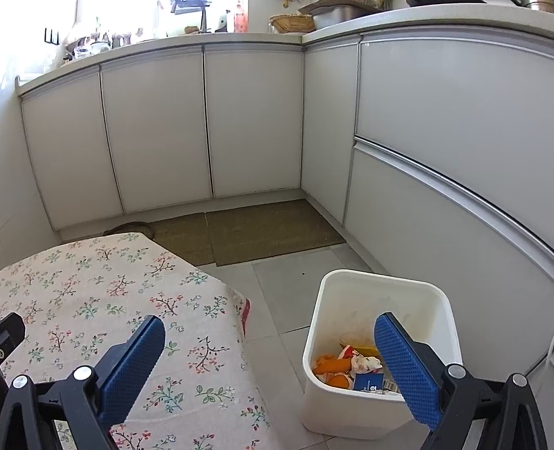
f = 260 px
[request] Can you measure pixel 168,240 to pixel 374,376? (in m)
[reply] 0.864 m
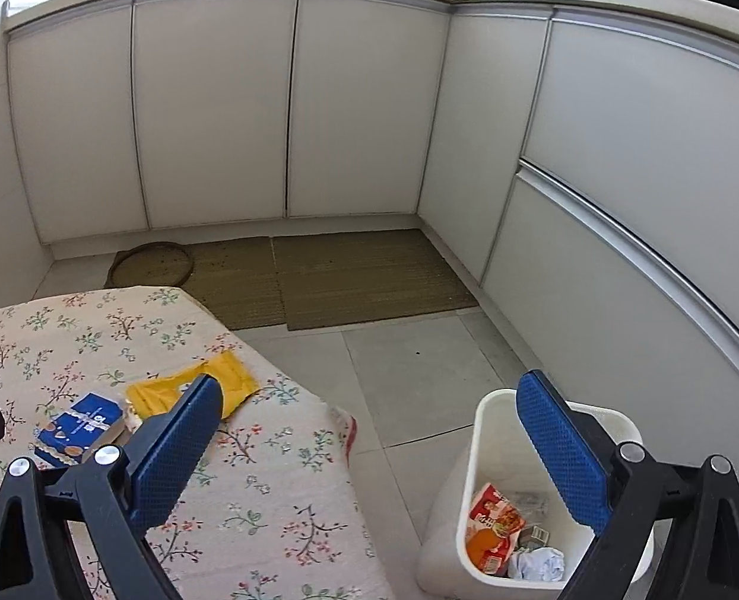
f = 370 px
[request] Can you measure pixel 560,226 to pixel 564,476? (in m)
[reply] 0.598 m
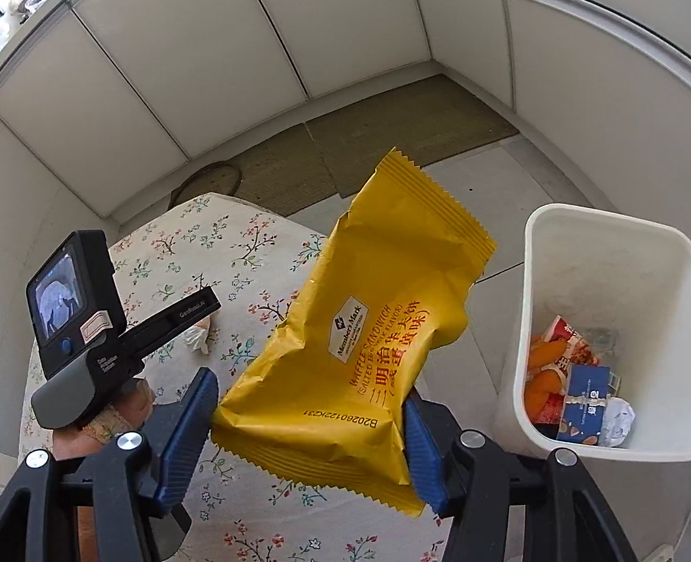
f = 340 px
[request] Can you measure pixel 335,29 to pixel 434,478? (in m)
[reply] 0.965 m
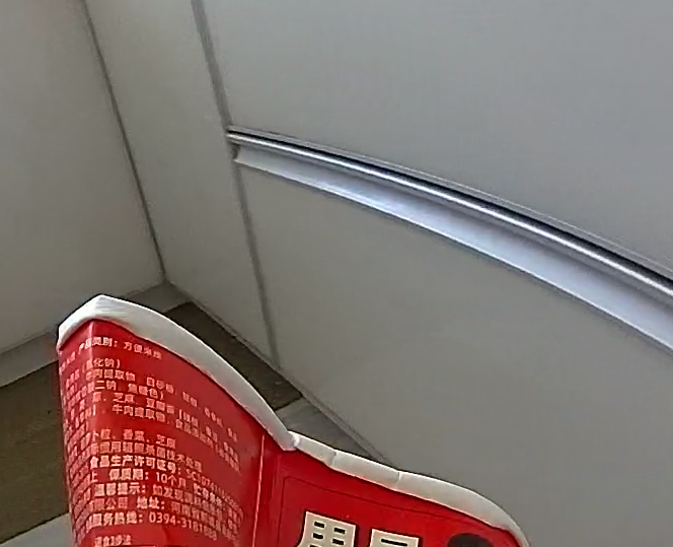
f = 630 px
[request] Can you measure pixel 19,371 to pixel 404,520? (in m)
[reply] 1.046 m
